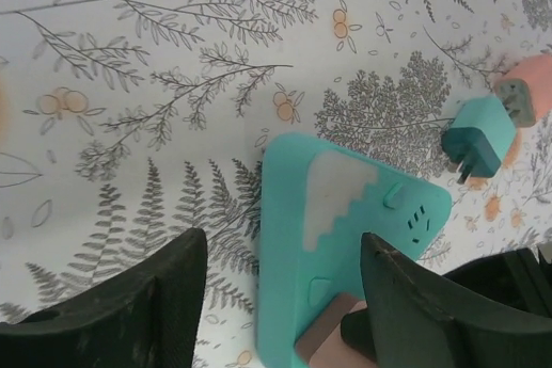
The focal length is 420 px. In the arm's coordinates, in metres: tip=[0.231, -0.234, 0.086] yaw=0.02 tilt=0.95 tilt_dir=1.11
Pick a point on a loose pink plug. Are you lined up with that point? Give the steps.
Loose pink plug: pixel (535, 89)
Going straight down, the gripper lands at: (203, 215)
Offset right in the picture ≈ 0.246 m
Offset up in the picture ≈ 0.080 m
Picture right, in the arm's axes = (cos(yaw), sin(yaw)) = (cos(0.02), sin(0.02)) = (1.000, 0.020)
Picture up, in the arm's axes = (-sin(yaw), cos(yaw)) = (-0.020, 1.000)
Move = offset right × picture right + offset up × picture up = 0.246 × (1.000, 0.020) + 0.080 × (-0.020, 1.000) = (0.244, 0.085) m
Target = tip + move = (0.231, -0.234) + (0.244, 0.085) = (0.475, -0.149) m
Distance to move = √(0.244² + 0.085²) = 0.258 m
Lined up (within 0.02 m)? 0.258 ≥ 0.02, so no
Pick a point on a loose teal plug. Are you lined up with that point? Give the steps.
Loose teal plug: pixel (478, 138)
Going straight down, the gripper lands at: (203, 215)
Offset right in the picture ≈ 0.183 m
Offset up in the picture ≈ 0.042 m
Picture right, in the arm's axes = (cos(yaw), sin(yaw)) = (cos(0.02), sin(0.02)) = (1.000, 0.020)
Picture up, in the arm's axes = (-sin(yaw), cos(yaw)) = (-0.020, 1.000)
Move = offset right × picture right + offset up × picture up = 0.183 × (1.000, 0.020) + 0.042 × (-0.020, 1.000) = (0.182, 0.046) m
Target = tip + move = (0.231, -0.234) + (0.182, 0.046) = (0.413, -0.188) m
Distance to move = √(0.182² + 0.046²) = 0.188 m
Lined up (within 0.02 m)? 0.188 ≥ 0.02, so no
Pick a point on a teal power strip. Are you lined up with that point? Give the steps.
Teal power strip: pixel (299, 282)
Going straight down, the gripper lands at: (203, 215)
Offset right in the picture ≈ 0.030 m
Offset up in the picture ≈ -0.029 m
Picture right, in the arm's axes = (cos(yaw), sin(yaw)) = (cos(0.02), sin(0.02)) = (1.000, 0.020)
Picture up, in the arm's axes = (-sin(yaw), cos(yaw)) = (-0.020, 1.000)
Move = offset right × picture right + offset up × picture up = 0.030 × (1.000, 0.020) + (-0.029) × (-0.020, 1.000) = (0.031, -0.028) m
Target = tip + move = (0.231, -0.234) + (0.031, -0.028) = (0.262, -0.262) m
Distance to move = √(0.031² + (-0.028)²) = 0.042 m
Lined up (within 0.02 m)? 0.042 ≥ 0.02, so no
